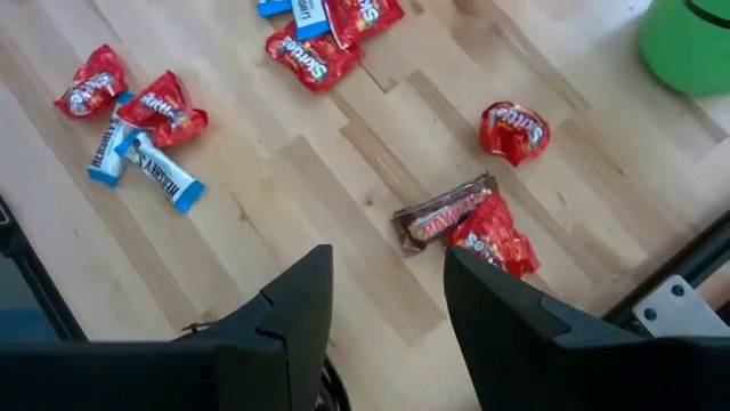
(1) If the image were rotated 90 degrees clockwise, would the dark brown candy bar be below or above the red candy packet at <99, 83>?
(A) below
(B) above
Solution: (A)
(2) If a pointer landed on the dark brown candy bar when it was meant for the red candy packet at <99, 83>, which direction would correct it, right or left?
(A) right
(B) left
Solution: (B)
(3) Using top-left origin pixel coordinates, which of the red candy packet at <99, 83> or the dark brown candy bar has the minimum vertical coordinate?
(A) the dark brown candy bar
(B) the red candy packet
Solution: (B)
